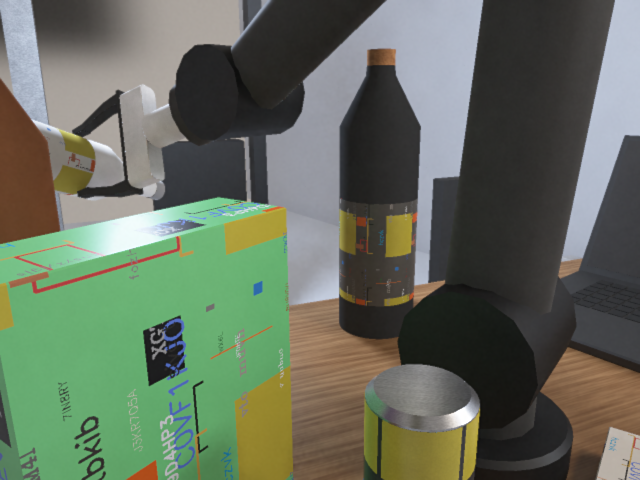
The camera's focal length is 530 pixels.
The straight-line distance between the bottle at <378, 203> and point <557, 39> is 282 mm.
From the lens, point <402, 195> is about 555 mm away.
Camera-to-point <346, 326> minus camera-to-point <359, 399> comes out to 133 mm.
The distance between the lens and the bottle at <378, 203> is 552 mm.
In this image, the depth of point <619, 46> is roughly 2343 mm.
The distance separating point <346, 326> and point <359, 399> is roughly 140 mm.
